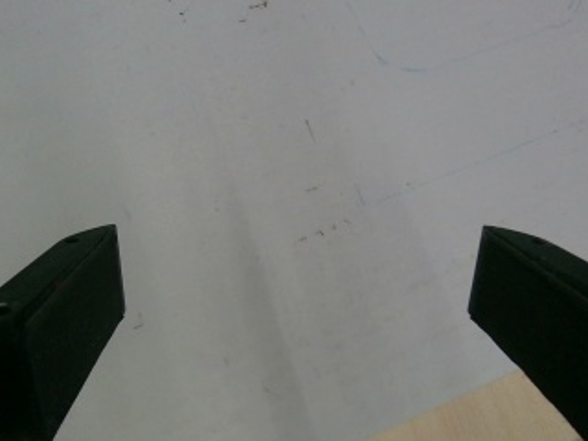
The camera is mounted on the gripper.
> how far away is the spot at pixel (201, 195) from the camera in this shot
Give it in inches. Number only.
9.4
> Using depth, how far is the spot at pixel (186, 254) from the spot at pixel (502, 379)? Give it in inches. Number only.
7.8
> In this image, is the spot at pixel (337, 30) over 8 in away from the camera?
Yes.
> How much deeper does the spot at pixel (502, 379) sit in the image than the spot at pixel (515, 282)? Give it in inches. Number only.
6.1
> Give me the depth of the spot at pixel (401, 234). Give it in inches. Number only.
9.9
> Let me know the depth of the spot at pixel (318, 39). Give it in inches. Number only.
10.8
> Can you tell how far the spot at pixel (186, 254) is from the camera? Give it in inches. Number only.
9.1
